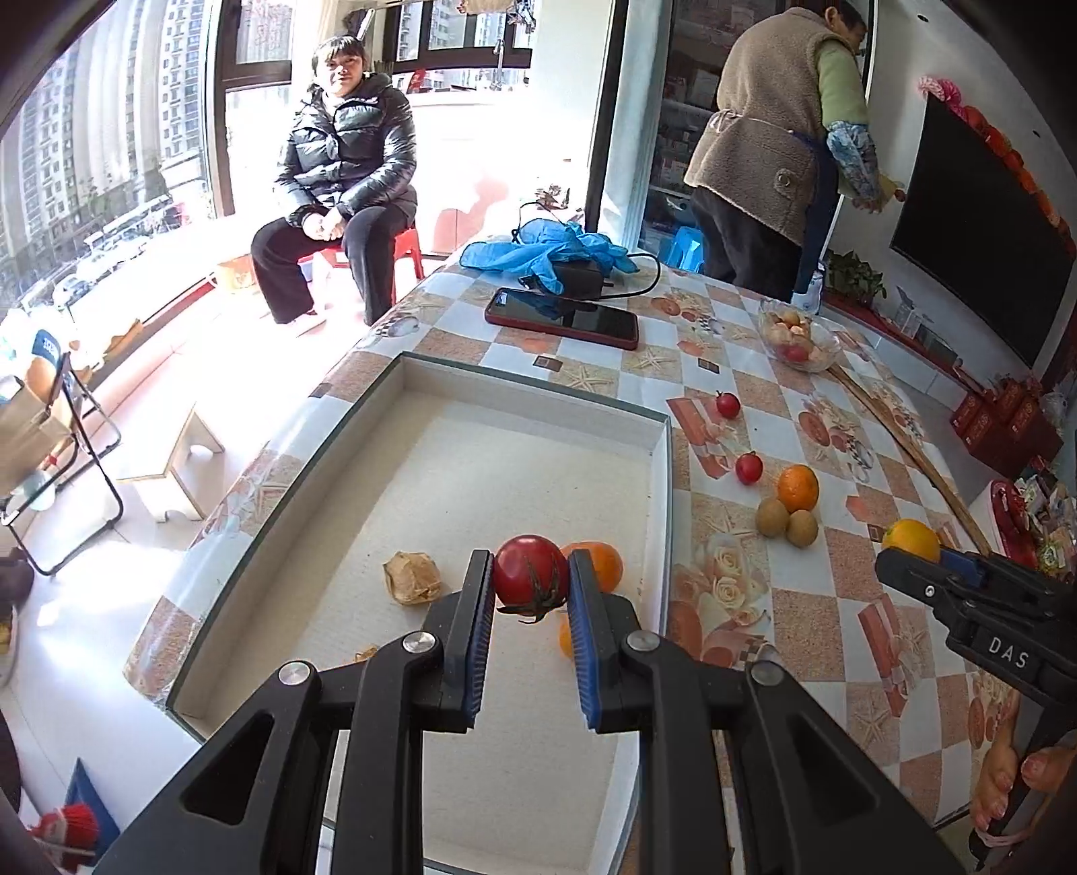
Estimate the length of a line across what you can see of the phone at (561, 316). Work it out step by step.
Real span ≈ 16.0 cm
Edges: (489, 303), (638, 331)
Apparent span = √((638 − 489)² + (331 − 303)²) = 152 px
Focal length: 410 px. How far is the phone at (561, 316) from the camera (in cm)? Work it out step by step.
Distance = focal length × real span / apparent span = 410 × 16.0 / 152 = 43.2 cm
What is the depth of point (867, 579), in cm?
23.4
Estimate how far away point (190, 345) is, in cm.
125.1
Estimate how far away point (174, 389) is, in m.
1.071
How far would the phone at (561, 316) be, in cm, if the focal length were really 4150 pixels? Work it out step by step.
Distance = focal length × real span / apparent span = 4150 × 16.0 / 152 = 436.8 cm
